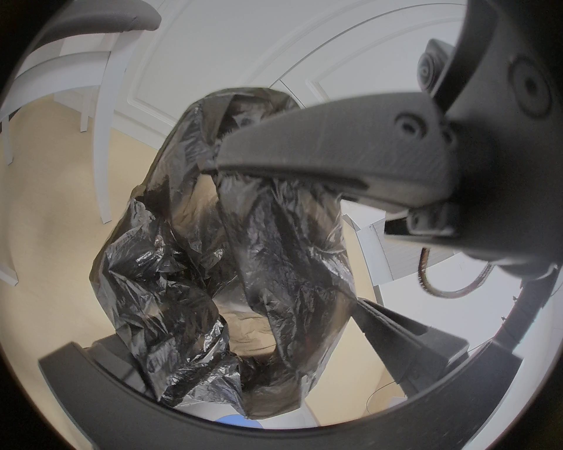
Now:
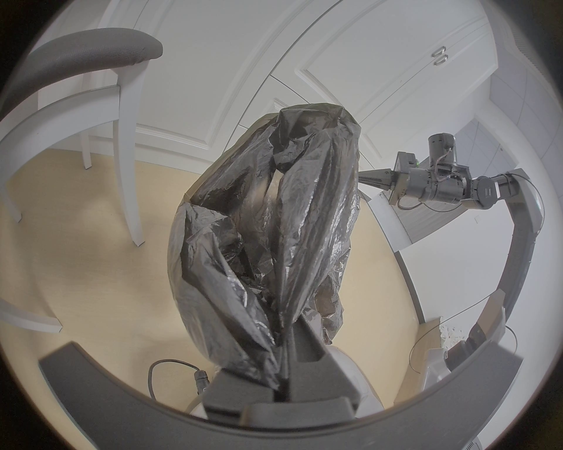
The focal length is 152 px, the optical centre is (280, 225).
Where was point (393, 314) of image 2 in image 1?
[361, 348]
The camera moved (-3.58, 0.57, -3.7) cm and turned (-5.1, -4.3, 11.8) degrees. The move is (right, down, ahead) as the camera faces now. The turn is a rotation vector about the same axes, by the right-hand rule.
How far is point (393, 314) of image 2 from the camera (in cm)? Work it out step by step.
Same point in image 1: (361, 348)
Lens distortion: too large to triangulate
Depth by eye ~ 99.8 cm
